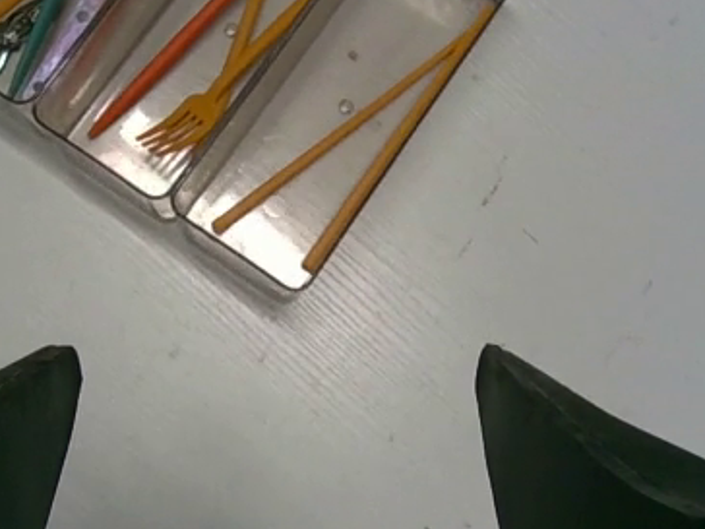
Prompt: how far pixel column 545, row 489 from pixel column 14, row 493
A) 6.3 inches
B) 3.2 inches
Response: B) 3.2 inches

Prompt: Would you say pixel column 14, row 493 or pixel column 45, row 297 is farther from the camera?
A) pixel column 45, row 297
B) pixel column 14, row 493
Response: A) pixel column 45, row 297

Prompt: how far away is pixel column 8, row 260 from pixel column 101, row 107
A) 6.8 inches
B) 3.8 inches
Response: B) 3.8 inches

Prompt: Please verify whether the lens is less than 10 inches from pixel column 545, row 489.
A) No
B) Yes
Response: B) Yes

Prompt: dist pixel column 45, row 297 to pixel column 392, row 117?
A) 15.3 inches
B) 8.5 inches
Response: B) 8.5 inches

